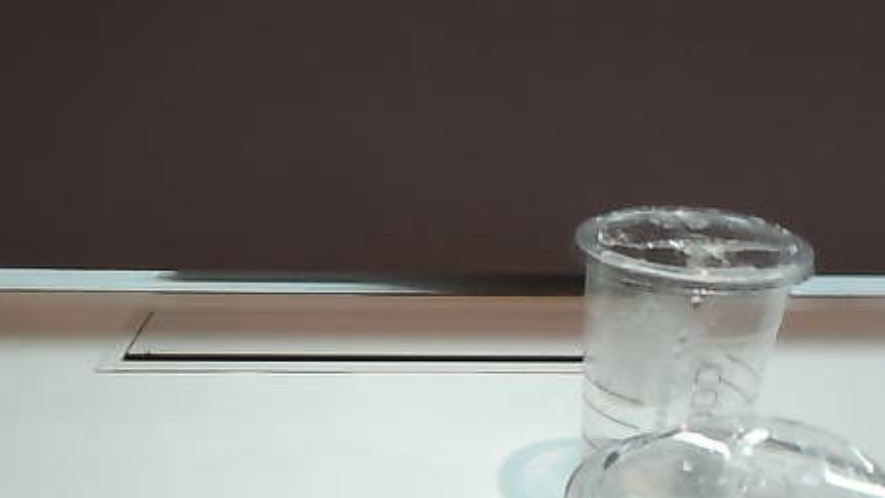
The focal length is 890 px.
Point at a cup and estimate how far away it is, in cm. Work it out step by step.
Pixel: (686, 285)
Opposite edges: (585, 328), (780, 320)
Apparent span = √((780 - 585)² + (328 - 320)²) = 195 px
True span ≈ 7.8 cm
Distance = focal length · true span / apparent span = 890 · 7.8 / 195 = 35.6 cm
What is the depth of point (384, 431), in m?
0.53
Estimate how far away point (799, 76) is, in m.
0.64
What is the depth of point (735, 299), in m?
0.34
